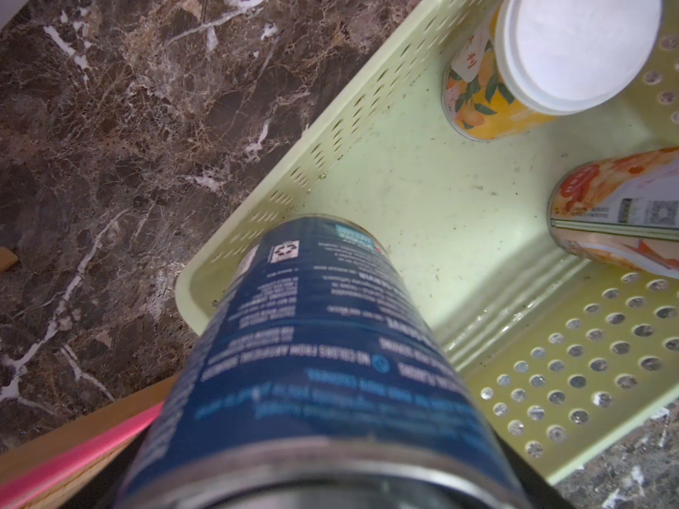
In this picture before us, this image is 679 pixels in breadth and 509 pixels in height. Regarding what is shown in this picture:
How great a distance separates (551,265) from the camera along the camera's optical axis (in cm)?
22.5

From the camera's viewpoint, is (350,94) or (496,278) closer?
(350,94)

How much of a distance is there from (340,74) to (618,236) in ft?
0.627

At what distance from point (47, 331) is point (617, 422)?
1.305 feet

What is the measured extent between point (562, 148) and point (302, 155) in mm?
192

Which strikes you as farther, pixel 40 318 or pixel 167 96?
pixel 40 318

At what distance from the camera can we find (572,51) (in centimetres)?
13.1

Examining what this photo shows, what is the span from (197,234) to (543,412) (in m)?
0.261

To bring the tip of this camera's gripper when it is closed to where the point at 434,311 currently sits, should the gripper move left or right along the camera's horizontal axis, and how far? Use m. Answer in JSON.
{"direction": "right", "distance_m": 0.080}

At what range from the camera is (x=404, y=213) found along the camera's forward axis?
0.215m

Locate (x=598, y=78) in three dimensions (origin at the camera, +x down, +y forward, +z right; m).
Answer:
(-0.072, 0.133, 0.112)

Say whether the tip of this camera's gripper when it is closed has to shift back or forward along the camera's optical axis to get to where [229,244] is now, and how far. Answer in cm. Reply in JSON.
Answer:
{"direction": "forward", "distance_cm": 5.1}

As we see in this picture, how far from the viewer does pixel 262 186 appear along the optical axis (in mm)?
130

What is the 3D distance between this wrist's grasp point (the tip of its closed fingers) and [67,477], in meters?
0.100

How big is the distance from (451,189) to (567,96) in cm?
8.4

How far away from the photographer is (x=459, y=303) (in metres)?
0.227

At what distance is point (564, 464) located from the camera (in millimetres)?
163

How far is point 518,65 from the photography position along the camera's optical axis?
5.23 inches

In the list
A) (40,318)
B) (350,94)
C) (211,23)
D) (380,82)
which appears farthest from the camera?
(40,318)

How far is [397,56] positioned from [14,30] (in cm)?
27.9

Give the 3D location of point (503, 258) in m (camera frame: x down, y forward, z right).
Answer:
(0.003, 0.222, 0.121)

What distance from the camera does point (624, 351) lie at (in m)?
0.178

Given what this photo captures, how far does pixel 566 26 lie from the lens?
5.08 inches

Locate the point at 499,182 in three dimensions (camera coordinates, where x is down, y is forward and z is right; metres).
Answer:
(-0.049, 0.214, 0.113)

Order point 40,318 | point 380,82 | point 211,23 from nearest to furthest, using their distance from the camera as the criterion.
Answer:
point 380,82 → point 211,23 → point 40,318

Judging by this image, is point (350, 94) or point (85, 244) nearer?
point (350, 94)

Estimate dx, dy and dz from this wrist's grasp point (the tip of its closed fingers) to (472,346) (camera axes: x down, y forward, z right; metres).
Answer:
(0.018, 0.138, 0.111)
